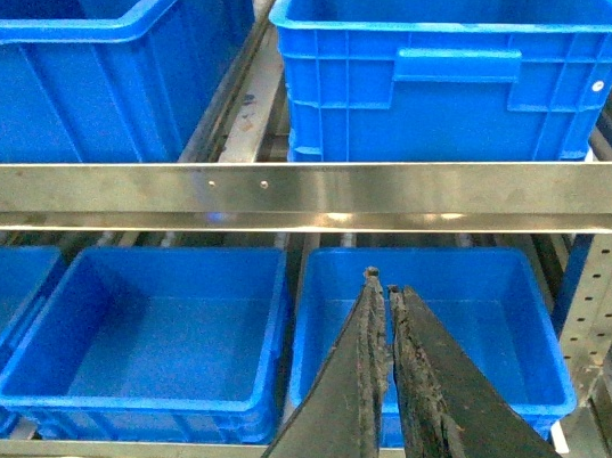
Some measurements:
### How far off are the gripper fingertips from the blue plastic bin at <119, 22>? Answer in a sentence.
The gap between the jaw tips and the blue plastic bin at <119, 22> is about 0.407 metres.

